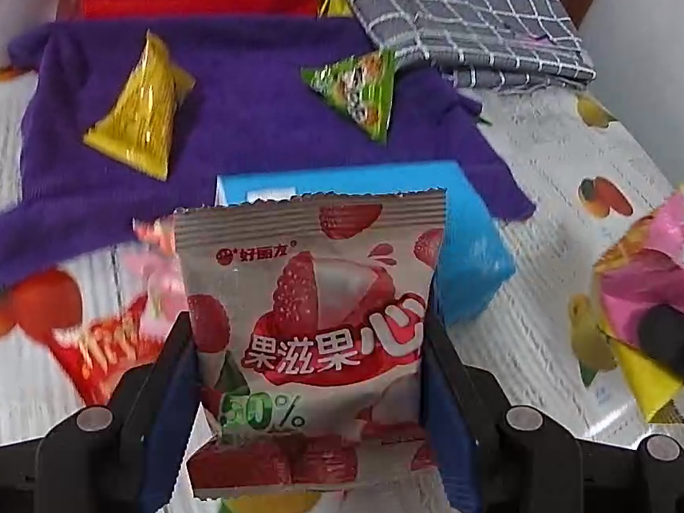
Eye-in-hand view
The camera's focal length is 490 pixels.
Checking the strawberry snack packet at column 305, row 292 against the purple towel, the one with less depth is the strawberry snack packet.
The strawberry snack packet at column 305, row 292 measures 51 mm across.
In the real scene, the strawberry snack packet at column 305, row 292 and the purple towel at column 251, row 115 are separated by 292 mm, point to point.
